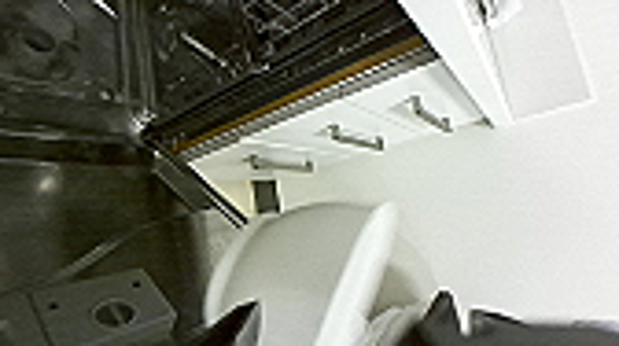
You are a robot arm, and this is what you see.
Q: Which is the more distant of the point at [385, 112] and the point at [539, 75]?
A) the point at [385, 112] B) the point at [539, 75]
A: B
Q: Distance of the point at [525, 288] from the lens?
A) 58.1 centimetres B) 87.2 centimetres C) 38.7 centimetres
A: B
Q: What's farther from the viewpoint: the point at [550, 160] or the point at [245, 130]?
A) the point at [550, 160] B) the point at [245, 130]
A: A
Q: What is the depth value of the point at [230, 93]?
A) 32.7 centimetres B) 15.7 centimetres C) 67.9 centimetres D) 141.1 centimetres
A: C
